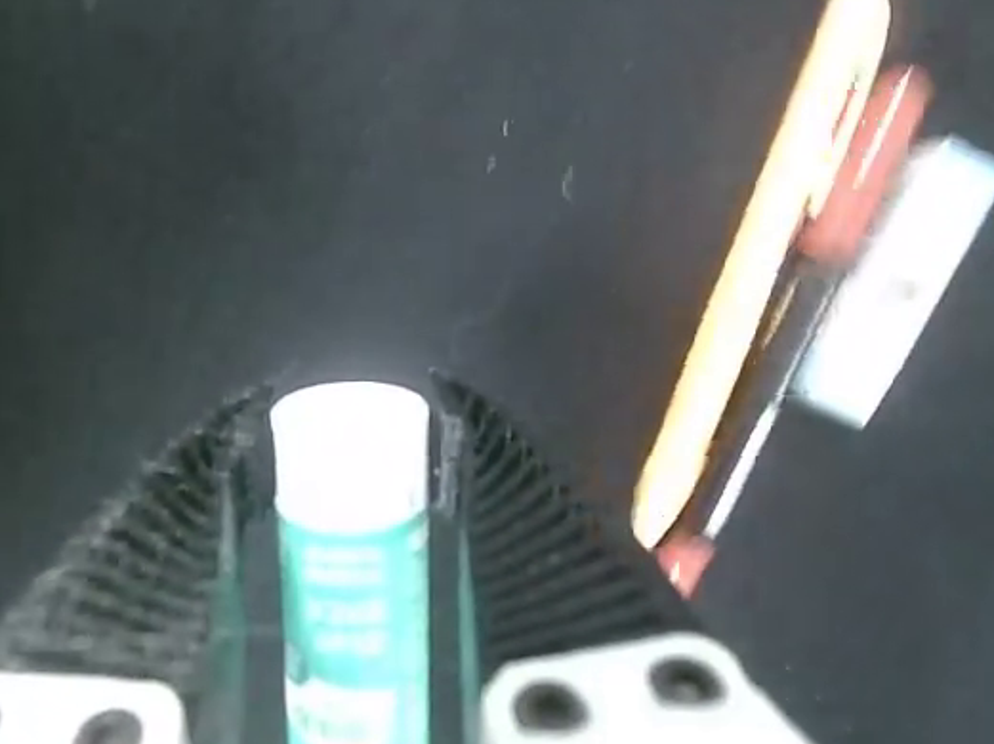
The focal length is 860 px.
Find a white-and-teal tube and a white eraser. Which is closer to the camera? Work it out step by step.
White-and-teal tube: pixel (353, 611), depth ≈ 12.2 cm
White eraser: pixel (897, 306), depth ≈ 19.2 cm
Comparison: 12.2 < 19.2
Closer to the camera: white-and-teal tube
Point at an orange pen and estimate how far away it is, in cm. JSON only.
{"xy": [773, 227], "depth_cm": 18.8}
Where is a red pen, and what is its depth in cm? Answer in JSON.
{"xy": [857, 189], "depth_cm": 18.8}
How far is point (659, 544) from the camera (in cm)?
19.6
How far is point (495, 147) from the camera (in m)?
0.18
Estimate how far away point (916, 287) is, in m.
0.19
